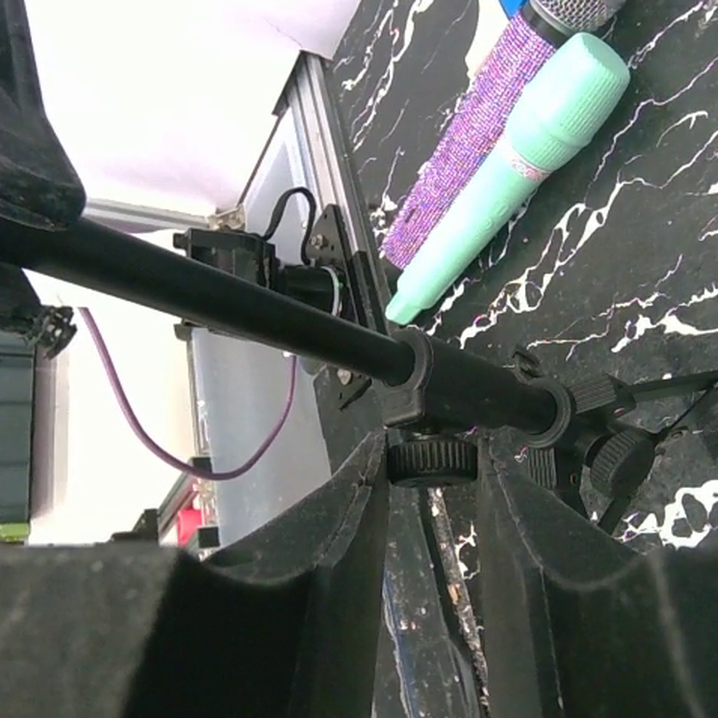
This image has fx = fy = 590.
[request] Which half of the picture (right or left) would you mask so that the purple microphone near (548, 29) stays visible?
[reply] Left
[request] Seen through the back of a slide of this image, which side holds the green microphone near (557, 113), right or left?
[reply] Left
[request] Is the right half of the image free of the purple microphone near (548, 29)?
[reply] No
